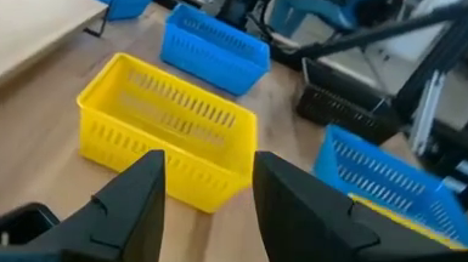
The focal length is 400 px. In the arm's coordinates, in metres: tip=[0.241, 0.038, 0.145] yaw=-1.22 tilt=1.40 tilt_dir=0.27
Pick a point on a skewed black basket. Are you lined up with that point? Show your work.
Skewed black basket: at (7, 226)
Spot straight below the gripper: below the picture
Gap right in the picture ≈ -0.057 m
Gap up in the picture ≈ 0.055 m
Picture right, in the arm's axes = (cos(yaw), sin(yaw)) = (cos(-1.22), sin(-1.22)) = (0.344, -0.939)
Picture up, in the arm's axes = (-sin(yaw), cos(yaw)) = (0.939, 0.344)
Move = gap right × picture right + gap up × picture up = -0.057 × (0.344, -0.939) + 0.055 × (0.939, 0.344) = (0.032, 0.072) m
Goal = tip + move = (0.241, 0.038) + (0.032, 0.072) = (0.273, 0.110) m
Distance to move = √(0.032² + 0.072²) = 0.079 m
Lined up (within 0.02 m)? 0.079 ≥ 0.02, so no
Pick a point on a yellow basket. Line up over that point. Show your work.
Yellow basket: at (167, 129)
Spot straight below the gripper: below the picture
Gap right in the picture ≈ 0.041 m
Gap up in the picture ≈ 0.255 m
Picture right, in the arm's axes = (cos(yaw), sin(yaw)) = (cos(-1.22), sin(-1.22)) = (0.344, -0.939)
Picture up, in the arm's axes = (-sin(yaw), cos(yaw)) = (0.939, 0.344)
Move = gap right × picture right + gap up × picture up = 0.041 × (0.344, -0.939) + 0.255 × (0.939, 0.344) = (0.254, 0.049) m
Goal = tip + move = (0.241, 0.038) + (0.254, 0.049) = (0.495, 0.087) m
Distance to move = √(0.254² + 0.049²) = 0.259 m
Lined up before moving (within 0.02 m)? 0.259 ≥ 0.02, so no
